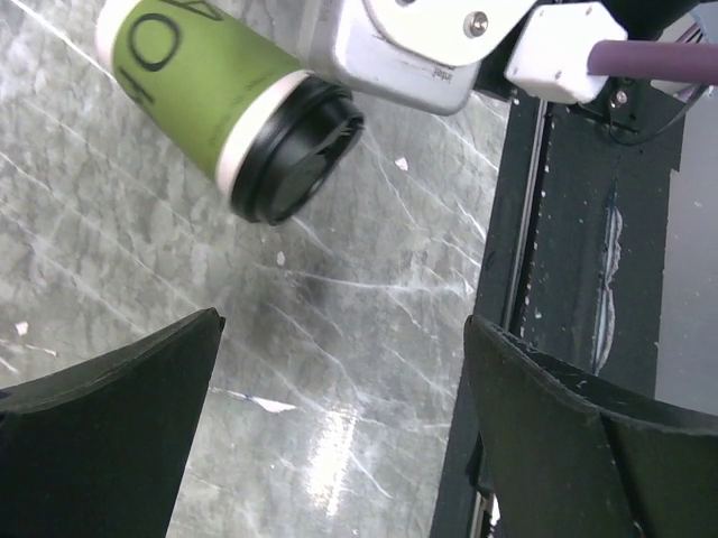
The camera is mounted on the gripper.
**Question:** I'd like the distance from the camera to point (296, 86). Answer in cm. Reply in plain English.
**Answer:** 19.5 cm.

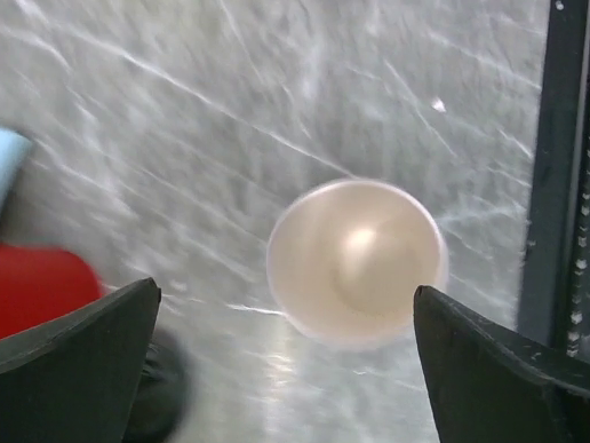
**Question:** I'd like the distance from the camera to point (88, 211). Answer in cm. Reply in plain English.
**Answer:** 37.2 cm.

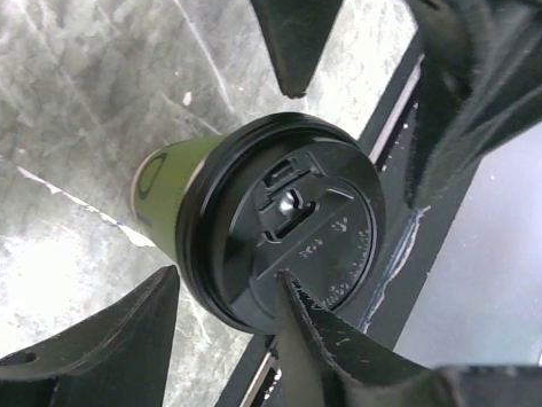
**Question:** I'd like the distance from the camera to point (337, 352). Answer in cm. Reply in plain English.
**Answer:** 8.2 cm.

